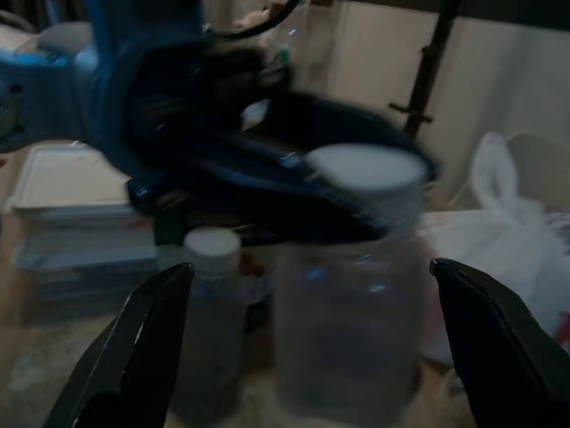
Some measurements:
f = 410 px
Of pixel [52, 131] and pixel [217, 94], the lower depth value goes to pixel [217, 94].
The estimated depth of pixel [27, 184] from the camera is 0.386 metres.
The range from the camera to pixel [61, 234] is 0.347 metres.
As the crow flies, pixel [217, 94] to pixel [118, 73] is 0.037 metres.
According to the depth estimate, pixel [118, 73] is 0.142 metres from the camera.
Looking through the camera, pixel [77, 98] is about 0.168 metres away.
